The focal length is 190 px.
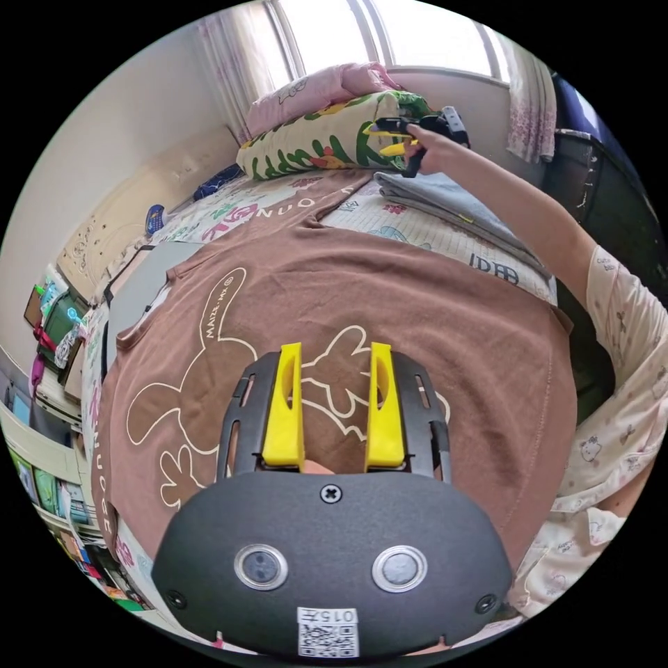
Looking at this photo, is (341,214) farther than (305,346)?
Yes

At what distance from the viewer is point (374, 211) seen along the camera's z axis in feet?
1.686

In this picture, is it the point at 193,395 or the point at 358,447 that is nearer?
the point at 358,447

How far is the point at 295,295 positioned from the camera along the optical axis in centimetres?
38.3

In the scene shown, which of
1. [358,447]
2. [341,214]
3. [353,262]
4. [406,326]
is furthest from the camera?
[341,214]

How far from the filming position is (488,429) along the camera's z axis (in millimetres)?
203

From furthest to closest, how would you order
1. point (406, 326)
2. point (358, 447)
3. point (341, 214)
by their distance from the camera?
1. point (341, 214)
2. point (406, 326)
3. point (358, 447)

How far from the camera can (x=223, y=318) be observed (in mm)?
392

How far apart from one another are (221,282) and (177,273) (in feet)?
1.022

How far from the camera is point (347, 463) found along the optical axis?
22.5 centimetres

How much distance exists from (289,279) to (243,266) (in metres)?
0.174

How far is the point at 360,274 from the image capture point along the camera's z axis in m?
0.381

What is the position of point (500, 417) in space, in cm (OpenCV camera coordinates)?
(22.7, 10.7, 20.5)

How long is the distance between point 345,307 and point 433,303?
160 mm

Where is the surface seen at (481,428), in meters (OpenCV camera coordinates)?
(0.195, 0.120, 0.207)

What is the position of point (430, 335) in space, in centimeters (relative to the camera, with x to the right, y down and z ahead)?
(14.4, -0.9, 28.9)

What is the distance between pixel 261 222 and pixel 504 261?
2.534 feet

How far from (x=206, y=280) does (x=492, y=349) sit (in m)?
0.710

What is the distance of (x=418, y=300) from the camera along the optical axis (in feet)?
1.074

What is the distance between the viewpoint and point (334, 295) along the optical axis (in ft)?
1.200

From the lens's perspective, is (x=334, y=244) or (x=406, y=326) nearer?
(x=406, y=326)

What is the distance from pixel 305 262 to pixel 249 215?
55.1cm

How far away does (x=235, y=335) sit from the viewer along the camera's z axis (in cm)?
36.3
